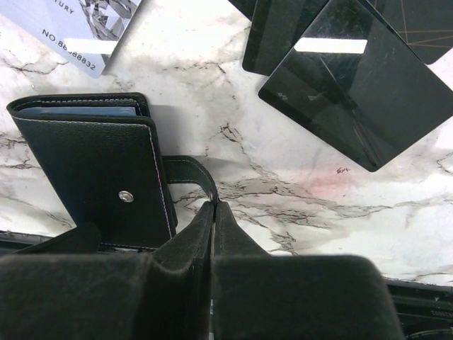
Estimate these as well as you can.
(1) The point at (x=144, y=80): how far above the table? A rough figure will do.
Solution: about 0 in
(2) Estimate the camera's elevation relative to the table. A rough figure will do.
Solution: about 5 in
